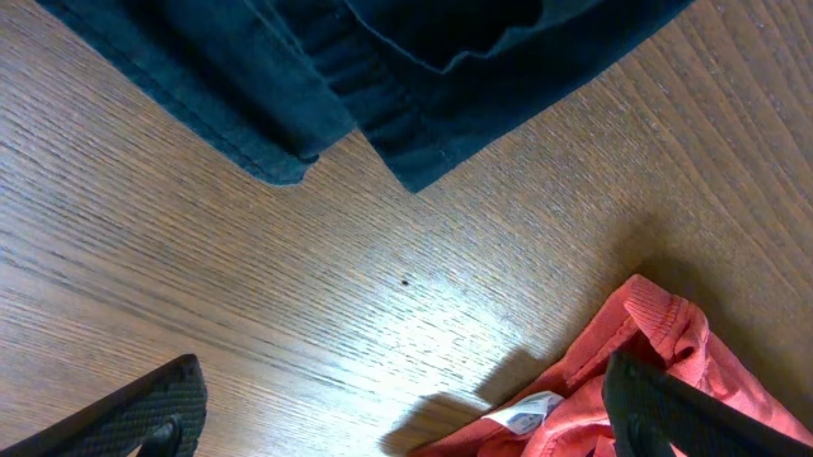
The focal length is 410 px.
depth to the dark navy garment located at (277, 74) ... 9 centimeters.
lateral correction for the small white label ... Right.
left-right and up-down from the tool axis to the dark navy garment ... 3 centimeters left, 6 centimeters up.
